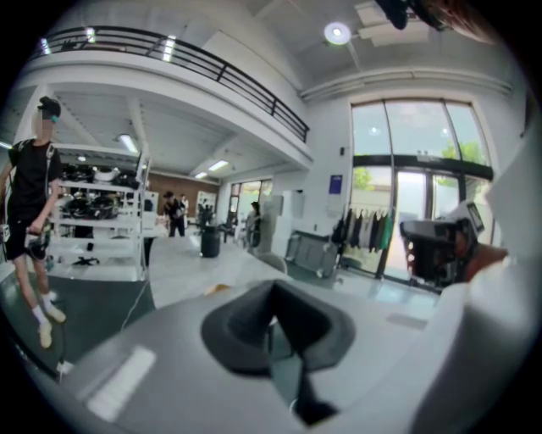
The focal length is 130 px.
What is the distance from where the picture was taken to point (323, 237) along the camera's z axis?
2.452 m

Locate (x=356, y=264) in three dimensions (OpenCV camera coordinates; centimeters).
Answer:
(194.2, 106.2, 253.0)

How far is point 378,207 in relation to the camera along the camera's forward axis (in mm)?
2088

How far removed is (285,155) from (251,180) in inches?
103.56

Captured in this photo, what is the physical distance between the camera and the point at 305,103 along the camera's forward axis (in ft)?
10.293

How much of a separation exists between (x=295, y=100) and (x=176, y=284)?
14.611 ft

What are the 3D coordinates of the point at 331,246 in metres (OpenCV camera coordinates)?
(1.121, 0.538, 2.266)

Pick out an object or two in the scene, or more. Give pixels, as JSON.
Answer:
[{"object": "container", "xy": [218, 290]}]

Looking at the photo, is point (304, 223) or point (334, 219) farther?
point (304, 223)

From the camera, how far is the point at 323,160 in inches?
115.41

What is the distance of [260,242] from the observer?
3.657m

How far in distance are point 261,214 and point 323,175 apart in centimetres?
200.6

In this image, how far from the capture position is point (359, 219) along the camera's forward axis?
7.163 ft

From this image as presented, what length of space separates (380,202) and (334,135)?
1.968m

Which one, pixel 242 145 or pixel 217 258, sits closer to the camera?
pixel 217 258

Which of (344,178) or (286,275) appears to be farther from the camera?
(344,178)

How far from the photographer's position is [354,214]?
228.2 centimetres

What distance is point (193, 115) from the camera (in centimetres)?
167.6
